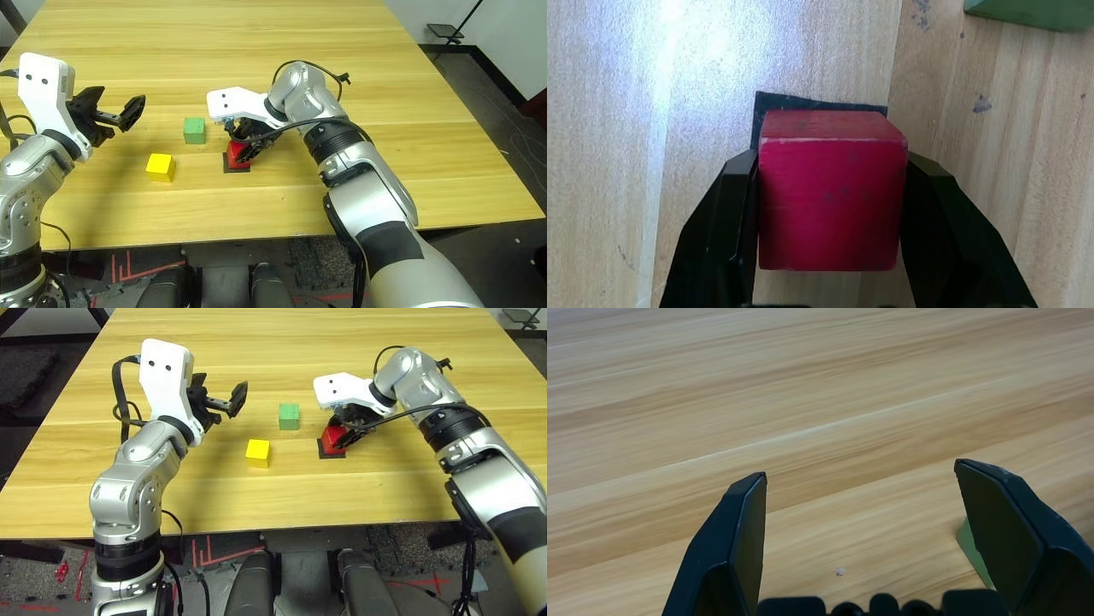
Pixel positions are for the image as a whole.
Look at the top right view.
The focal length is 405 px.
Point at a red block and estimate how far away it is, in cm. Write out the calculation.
Location: (827, 202)
Edges: (759, 190), (903, 191)
Apparent size = √((903 − 759)² + (191 − 190)²) = 144 px
Physical size ≈ 3.7 cm
Distance = focal length × physical size ÷ apparent size = 405 × 3.7 ÷ 144 = 10.4 cm
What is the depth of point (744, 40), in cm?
13.3
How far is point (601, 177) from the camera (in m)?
0.14
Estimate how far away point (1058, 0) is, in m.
0.10
